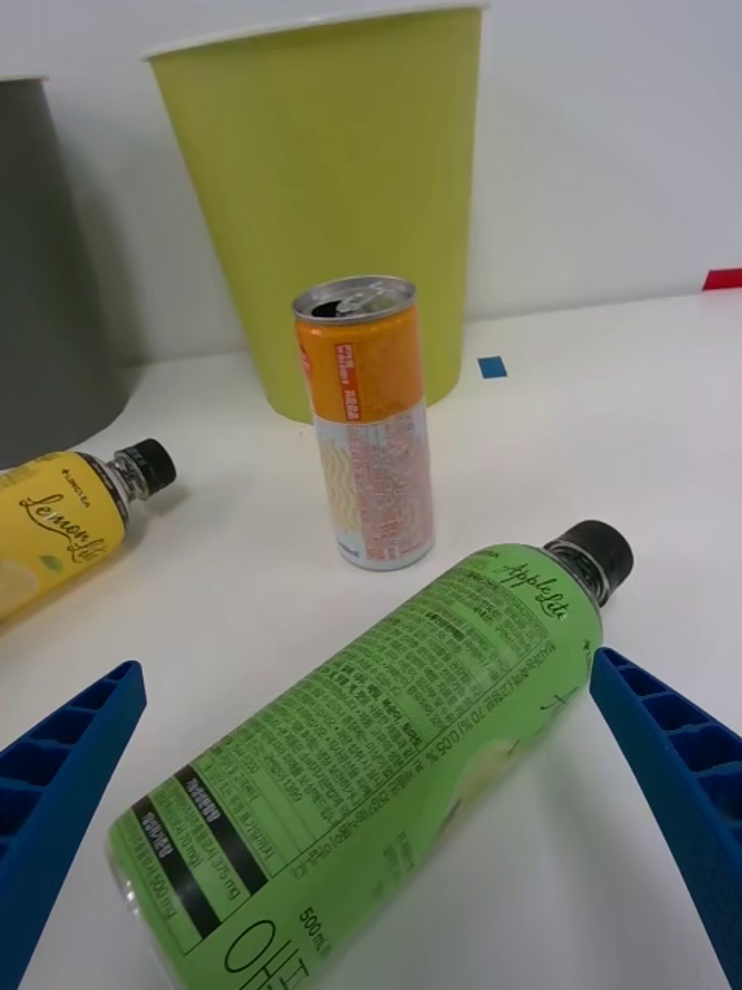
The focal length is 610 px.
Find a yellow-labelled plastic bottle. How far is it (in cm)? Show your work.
Location: (53, 526)
Edge pixels: (36, 459), (100, 561)
Span in pixels = √((100 - 36)² + (561 - 459)²) = 120 px
Actual span ≈ 6.2 cm
Depth = focal length · actual span / span in pixels = 610 · 6.2 / 120 = 31.5 cm
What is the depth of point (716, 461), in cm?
35.0
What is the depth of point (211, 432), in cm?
45.2
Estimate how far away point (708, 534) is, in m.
0.30
